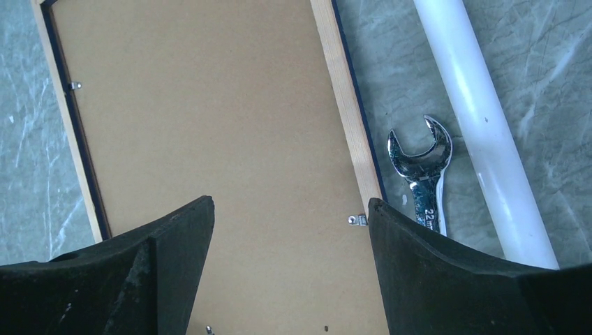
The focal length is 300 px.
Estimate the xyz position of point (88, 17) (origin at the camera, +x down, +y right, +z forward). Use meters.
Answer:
(-0.163, -0.235, 0.330)

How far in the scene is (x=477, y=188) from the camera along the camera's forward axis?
20.7 cm

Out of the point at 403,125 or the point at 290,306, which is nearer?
the point at 403,125

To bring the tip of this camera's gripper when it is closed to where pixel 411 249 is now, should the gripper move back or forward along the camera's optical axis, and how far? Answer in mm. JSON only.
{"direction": "back", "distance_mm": 58}

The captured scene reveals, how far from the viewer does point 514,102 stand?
0.195 metres

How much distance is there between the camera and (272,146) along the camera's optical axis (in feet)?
0.841

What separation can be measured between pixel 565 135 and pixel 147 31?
0.355 m

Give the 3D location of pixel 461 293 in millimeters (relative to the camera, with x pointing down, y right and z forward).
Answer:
(27, 34, 63)

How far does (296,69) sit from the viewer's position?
241 mm

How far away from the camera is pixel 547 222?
0.194m

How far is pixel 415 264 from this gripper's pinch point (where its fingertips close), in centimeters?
7.3

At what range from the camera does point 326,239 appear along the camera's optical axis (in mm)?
246

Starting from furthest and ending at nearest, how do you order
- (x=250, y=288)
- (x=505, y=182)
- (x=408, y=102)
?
(x=250, y=288) > (x=408, y=102) > (x=505, y=182)

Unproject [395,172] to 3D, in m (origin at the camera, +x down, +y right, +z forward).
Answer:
(0.004, 0.071, 0.229)

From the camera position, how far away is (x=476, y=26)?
198 mm

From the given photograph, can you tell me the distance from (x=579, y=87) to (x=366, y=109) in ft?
0.422

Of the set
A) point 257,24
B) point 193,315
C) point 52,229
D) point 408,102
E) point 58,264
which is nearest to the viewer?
point 58,264

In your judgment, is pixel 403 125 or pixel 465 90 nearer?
pixel 465 90

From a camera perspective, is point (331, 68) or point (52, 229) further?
point (52, 229)

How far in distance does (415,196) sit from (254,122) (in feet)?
0.468

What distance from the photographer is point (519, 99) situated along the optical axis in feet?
0.634

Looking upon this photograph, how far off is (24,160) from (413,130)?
20.60 inches

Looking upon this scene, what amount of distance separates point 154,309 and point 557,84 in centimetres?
24.2

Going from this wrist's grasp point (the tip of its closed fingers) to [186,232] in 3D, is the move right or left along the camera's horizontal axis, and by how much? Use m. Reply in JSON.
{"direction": "left", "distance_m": 0.038}

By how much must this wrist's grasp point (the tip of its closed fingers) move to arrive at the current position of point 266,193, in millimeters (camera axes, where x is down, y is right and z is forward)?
(5, -25, 114)

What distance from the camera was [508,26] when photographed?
0.628ft

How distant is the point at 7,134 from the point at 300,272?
1.592ft
